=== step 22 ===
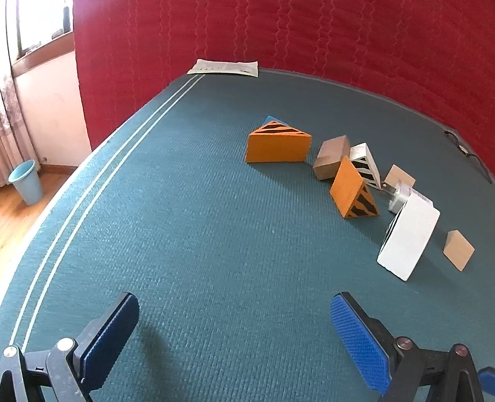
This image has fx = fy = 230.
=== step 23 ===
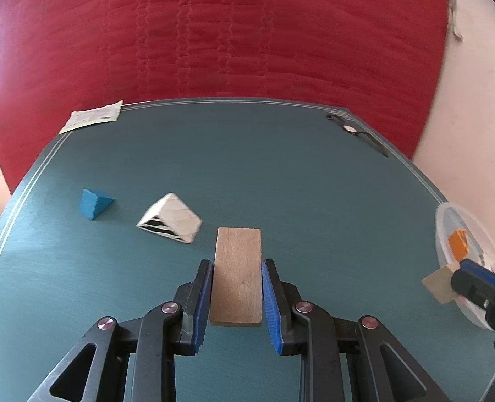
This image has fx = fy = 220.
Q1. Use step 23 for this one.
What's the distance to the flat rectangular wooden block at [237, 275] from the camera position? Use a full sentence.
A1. Along the camera's viewing axis, the flat rectangular wooden block at [237, 275] is 115 millimetres out.

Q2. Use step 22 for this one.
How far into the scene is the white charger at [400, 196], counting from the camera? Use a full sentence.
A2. From the look of it, the white charger at [400, 196] is 170 millimetres from the camera.

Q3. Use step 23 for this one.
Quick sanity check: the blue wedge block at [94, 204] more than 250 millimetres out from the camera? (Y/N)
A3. N

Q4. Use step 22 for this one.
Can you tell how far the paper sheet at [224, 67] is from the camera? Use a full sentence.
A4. In camera coordinates, the paper sheet at [224, 67] has a depth of 448 millimetres.

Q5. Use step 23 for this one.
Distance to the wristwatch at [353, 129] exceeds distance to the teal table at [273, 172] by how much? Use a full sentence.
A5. Taking the teal table at [273, 172] as the reference, the wristwatch at [353, 129] is farther away by 159 millimetres.

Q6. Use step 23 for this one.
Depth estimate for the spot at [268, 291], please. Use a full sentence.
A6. The camera is separated from the spot at [268, 291] by 96 millimetres.

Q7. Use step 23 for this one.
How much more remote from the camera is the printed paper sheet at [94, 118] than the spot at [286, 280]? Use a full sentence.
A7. Subtracting the depth of the spot at [286, 280] from that of the printed paper sheet at [94, 118] gives 192 millimetres.

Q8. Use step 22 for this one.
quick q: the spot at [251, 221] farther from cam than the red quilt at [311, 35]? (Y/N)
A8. N

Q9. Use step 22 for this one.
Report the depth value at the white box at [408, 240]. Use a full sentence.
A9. The white box at [408, 240] sits 138 millimetres from the camera.

